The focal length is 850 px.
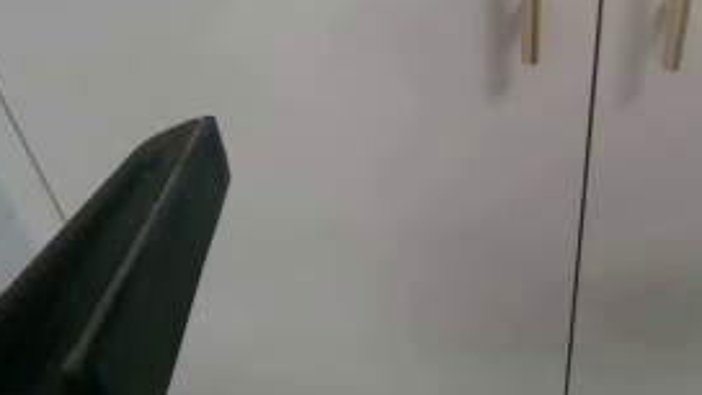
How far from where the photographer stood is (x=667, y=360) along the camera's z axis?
668 millimetres

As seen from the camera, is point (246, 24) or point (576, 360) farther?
point (576, 360)

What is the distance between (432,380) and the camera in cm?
74.0

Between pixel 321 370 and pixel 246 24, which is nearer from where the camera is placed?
pixel 246 24

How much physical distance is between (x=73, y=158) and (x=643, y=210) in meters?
0.386

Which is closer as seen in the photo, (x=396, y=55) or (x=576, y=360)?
(x=396, y=55)

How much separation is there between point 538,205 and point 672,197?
0.089 meters

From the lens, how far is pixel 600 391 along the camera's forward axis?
71.4 cm

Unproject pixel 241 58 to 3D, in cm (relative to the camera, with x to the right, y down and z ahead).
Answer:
(-6.2, -8.3, 51.1)

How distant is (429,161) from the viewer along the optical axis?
0.547 metres

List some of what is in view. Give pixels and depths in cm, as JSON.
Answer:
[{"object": "cabinet doors", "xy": [587, 40], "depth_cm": 45.8}]

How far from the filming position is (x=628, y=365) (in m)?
0.679

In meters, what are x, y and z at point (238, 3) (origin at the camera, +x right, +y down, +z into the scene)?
(-0.061, -0.109, 0.484)

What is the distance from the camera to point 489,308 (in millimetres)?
651

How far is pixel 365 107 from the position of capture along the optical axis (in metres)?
0.523

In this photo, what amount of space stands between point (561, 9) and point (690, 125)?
116 mm

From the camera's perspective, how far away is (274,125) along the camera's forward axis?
54.7 cm

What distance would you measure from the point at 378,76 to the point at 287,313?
26.1cm
